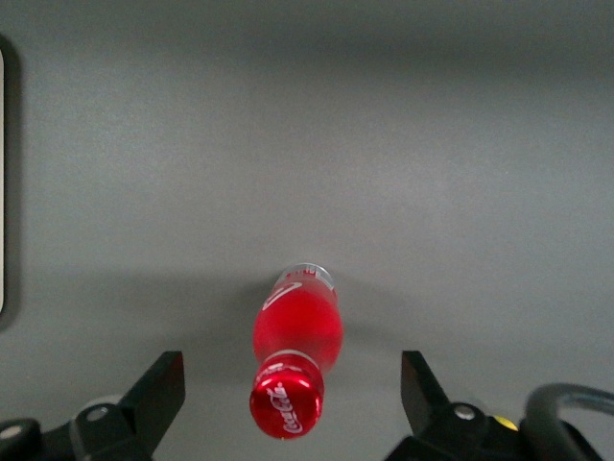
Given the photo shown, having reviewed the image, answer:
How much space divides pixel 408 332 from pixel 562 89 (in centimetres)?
24.2

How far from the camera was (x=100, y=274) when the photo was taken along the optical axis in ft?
1.042

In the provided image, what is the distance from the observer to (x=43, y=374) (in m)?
0.324

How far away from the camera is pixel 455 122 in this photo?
0.308m

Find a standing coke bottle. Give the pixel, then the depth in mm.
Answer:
(295, 343), 162 mm

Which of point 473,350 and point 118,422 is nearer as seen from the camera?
point 118,422

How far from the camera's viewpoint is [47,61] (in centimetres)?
30.7

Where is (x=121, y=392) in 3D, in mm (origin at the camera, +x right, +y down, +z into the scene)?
(-168, 143, 324)

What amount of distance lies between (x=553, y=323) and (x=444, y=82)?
22.7 centimetres

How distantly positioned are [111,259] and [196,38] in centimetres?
20.0

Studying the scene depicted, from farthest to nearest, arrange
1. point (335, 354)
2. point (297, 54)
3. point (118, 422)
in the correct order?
1. point (297, 54)
2. point (335, 354)
3. point (118, 422)

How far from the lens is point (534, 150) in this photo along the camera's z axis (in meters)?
0.309

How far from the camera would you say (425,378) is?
0.374ft

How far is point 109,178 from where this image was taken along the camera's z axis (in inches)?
12.30

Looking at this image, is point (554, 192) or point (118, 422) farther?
point (554, 192)

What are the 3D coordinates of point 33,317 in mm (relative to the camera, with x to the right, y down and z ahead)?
(-244, 76, 321)

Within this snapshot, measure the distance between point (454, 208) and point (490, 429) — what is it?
9.57 inches

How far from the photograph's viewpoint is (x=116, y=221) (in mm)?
315
